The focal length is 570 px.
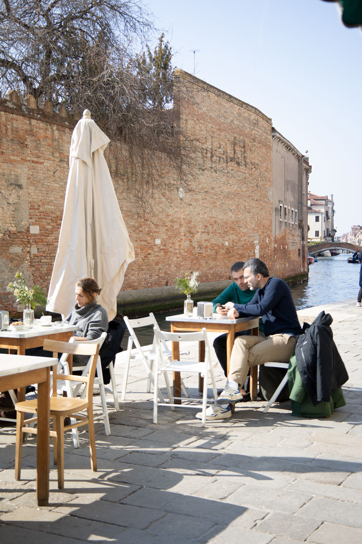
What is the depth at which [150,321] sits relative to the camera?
19.9 feet

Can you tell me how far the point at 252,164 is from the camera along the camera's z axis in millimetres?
25266

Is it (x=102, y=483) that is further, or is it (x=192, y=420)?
(x=192, y=420)

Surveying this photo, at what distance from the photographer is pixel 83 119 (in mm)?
6496

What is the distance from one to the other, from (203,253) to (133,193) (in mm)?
5299

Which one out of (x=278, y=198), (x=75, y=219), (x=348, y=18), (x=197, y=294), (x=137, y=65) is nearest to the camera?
(x=348, y=18)

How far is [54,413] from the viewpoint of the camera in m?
3.54

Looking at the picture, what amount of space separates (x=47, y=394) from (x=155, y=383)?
5.74 feet

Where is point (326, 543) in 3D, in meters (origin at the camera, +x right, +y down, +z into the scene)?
(0.69, 1.29, 2.73)

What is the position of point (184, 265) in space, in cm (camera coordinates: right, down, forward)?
(13, -21, 1948)

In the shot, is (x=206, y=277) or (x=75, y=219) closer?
(x=75, y=219)

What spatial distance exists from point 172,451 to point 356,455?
4.32 ft

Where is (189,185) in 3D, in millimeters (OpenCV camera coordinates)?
(285, -2954, 19484)

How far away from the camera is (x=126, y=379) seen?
582cm

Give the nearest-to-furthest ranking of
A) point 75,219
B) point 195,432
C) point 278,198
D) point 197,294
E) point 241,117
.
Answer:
1. point 195,432
2. point 75,219
3. point 197,294
4. point 241,117
5. point 278,198

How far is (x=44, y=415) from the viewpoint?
10.7 ft

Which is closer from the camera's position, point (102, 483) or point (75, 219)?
point (102, 483)

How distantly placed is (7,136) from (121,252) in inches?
275

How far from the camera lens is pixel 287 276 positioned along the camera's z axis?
104 ft

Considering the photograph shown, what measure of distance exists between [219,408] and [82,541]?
7.91ft

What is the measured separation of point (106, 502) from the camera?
3.24 m

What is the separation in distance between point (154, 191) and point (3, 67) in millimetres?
5395

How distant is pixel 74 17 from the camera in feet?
48.4
